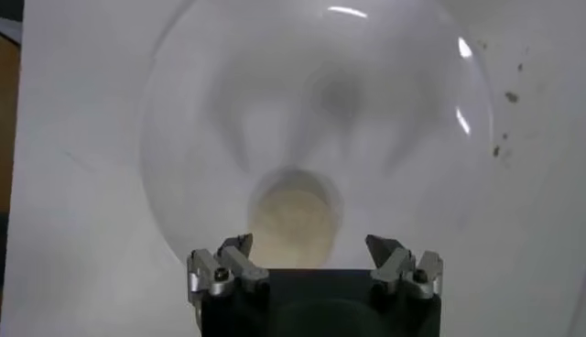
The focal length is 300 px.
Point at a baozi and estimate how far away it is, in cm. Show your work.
Position in the image: (291, 220)
Edge pixels: (250, 228), (335, 228)
Apparent size = 335 − 250 = 85 px
Physical size ≈ 8.5 cm
Distance = focal length × physical size / apparent size = 300 × 8.5 / 85 = 30.0 cm
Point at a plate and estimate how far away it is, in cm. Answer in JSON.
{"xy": [211, 119], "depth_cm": 27.6}
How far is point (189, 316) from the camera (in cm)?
30.5
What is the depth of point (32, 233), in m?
0.28
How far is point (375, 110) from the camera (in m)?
0.29
